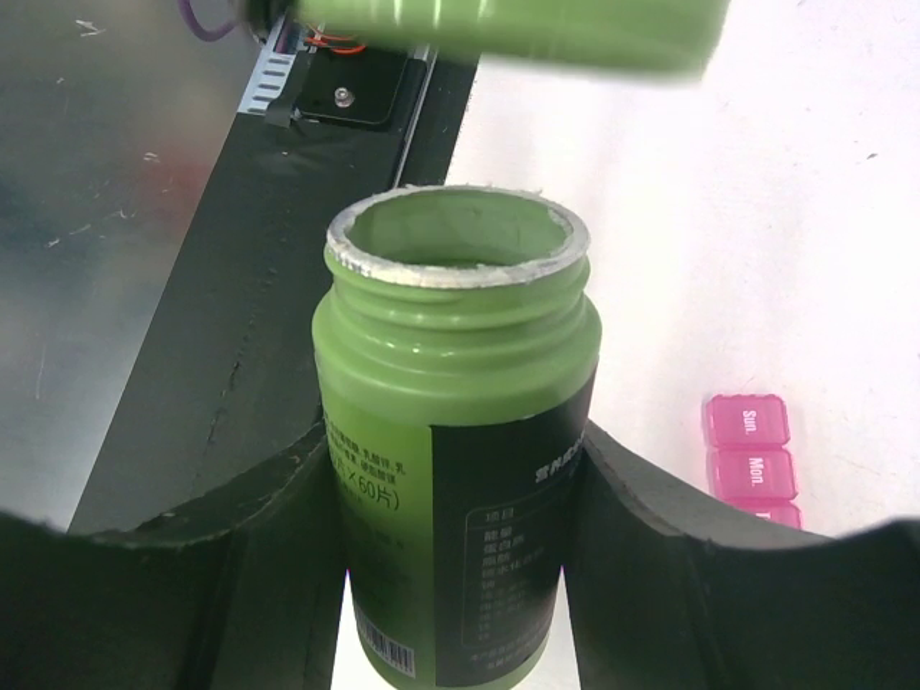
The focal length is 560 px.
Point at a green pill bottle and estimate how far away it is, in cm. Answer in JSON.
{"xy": [457, 324], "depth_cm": 7.6}
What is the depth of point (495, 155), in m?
0.384
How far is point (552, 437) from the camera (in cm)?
9.2
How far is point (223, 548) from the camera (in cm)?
6.3
